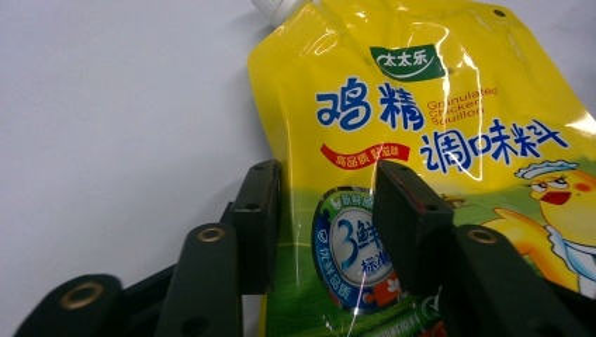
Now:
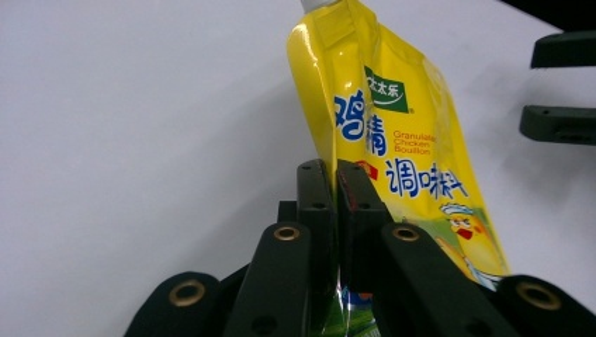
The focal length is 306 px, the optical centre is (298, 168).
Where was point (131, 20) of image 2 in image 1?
out of view
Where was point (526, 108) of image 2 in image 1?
moved
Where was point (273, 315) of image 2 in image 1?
on the gripper
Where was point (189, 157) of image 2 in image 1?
[161, 111]
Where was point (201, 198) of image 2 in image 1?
[175, 169]
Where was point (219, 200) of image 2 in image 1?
[201, 171]
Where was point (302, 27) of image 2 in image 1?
moved
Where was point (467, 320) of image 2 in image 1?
on the gripper
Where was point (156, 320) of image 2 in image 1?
on the gripper
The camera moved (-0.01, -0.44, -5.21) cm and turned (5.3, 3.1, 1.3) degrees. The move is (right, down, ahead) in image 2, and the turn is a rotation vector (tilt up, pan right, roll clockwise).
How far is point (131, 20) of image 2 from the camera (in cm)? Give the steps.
Same point in image 1: out of view, so can't triangulate
Depth by eye: about 22.3 cm
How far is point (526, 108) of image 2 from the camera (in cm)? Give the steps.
Same point in image 1: it moved, so can't triangulate
Depth by eye: about 17.8 cm
